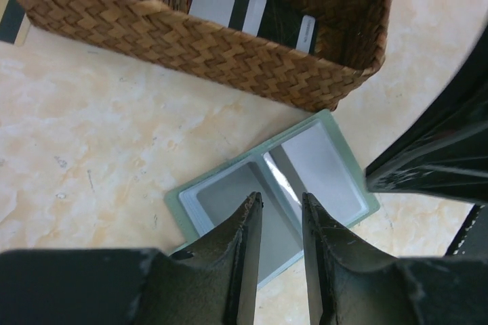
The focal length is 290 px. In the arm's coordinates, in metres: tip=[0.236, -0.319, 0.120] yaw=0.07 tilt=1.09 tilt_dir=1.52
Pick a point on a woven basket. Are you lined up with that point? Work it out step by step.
Woven basket: at (139, 28)
Going straight down, the gripper lands at: (252, 209)
Error right in the image ≈ -0.088 m
Error up in the image ≈ 0.116 m
Image right, in the arm's axes = (cos(yaw), sin(yaw)) = (cos(0.07), sin(0.07)) = (0.998, 0.070)
Image up, in the arm's axes = (-sin(yaw), cos(yaw)) = (-0.070, 0.998)
Move = error right · image right + error up · image up = -0.088 · (0.998, 0.070) + 0.116 · (-0.070, 0.998) = (-0.096, 0.110) m
Goal = tip + move = (0.236, -0.319) + (-0.096, 0.110) = (0.140, -0.209) m
Length of the move = √((-0.096)² + 0.110²) = 0.146 m
Lined up (within 0.02 m)? 0.146 ≥ 0.02, so no
